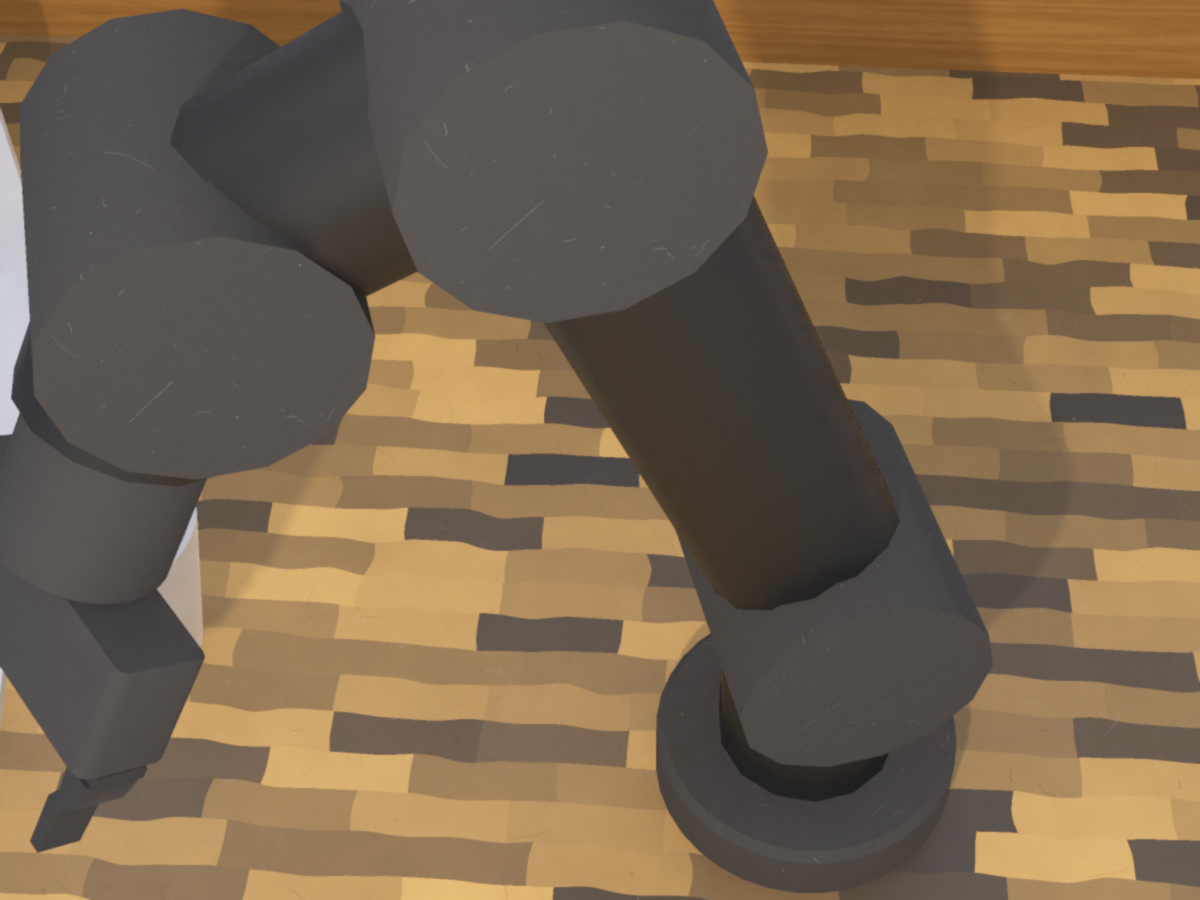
**In this picture, how far from the camera is point (1099,140)?**
118.6 cm

**How do point (6,419) and point (666,713) compare, which is closer to the camera?**
point (666,713)

**How far into the scene is point (566,42), counting from the camera?**
48.0 cm

